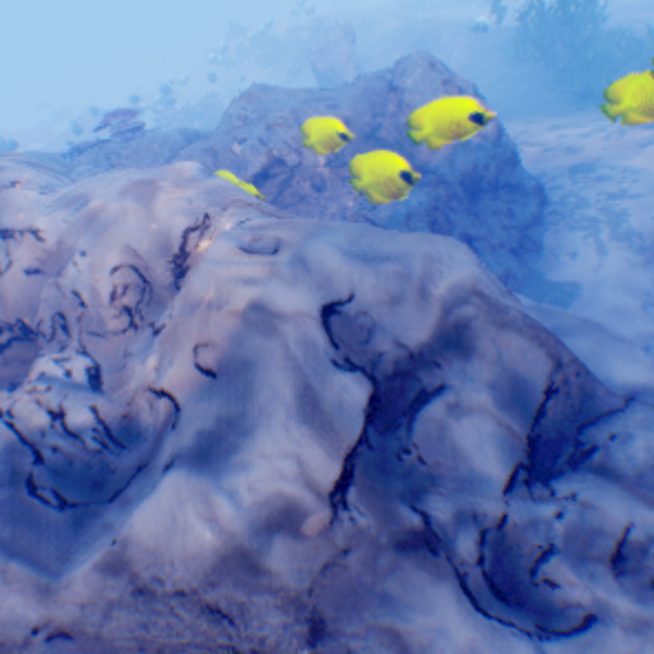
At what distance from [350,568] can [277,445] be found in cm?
75

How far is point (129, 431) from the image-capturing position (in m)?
5.06

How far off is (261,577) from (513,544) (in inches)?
61.3

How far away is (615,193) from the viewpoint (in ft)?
38.1

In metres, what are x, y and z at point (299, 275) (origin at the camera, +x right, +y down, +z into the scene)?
(-0.21, -0.38, 4.82)

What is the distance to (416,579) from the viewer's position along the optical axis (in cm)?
431

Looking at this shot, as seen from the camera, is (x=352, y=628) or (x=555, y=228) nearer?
(x=352, y=628)

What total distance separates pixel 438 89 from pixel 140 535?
904 cm

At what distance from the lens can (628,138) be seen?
12812mm

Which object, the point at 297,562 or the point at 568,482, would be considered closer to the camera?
the point at 297,562

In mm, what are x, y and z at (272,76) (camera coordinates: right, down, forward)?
(-2629, -12129, 32386)

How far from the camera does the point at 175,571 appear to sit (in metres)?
4.22

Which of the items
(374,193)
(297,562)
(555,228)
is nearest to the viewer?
(297,562)

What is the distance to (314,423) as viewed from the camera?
448cm

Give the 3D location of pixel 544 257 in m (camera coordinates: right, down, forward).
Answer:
(3.16, -1.13, 10.93)

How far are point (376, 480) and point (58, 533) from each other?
77.7 inches

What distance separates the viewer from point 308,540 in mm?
4179

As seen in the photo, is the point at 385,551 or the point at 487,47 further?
the point at 487,47

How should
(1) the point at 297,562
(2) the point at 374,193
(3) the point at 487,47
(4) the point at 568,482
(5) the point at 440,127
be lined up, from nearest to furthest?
(1) the point at 297,562, (4) the point at 568,482, (5) the point at 440,127, (2) the point at 374,193, (3) the point at 487,47

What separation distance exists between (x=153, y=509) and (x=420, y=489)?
5.36 ft

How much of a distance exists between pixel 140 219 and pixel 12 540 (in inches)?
110

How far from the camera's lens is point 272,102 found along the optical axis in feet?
38.8

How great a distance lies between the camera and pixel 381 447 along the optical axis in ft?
15.7
